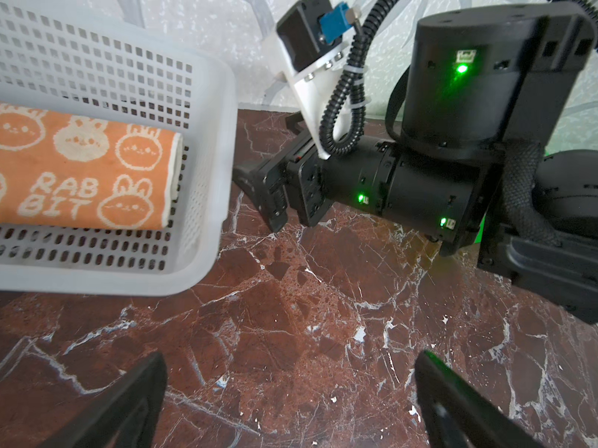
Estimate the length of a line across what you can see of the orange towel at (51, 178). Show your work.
Physical size ≈ 10.8 cm
Edge pixels: (47, 224), (58, 113)
Size in pixels = sqrt((58 - 47)^2 + (224 - 113)^2) = 112 px
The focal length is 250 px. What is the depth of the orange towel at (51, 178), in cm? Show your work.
Distance = focal length * physical size / size in pixels = 250 * 10.8 / 112 = 24.1 cm
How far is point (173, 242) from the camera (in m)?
0.28
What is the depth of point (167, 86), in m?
0.29
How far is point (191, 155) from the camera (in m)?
0.32
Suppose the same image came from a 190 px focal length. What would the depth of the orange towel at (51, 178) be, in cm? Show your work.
Distance = focal length * physical size / size in pixels = 190 * 10.8 / 112 = 18.3 cm
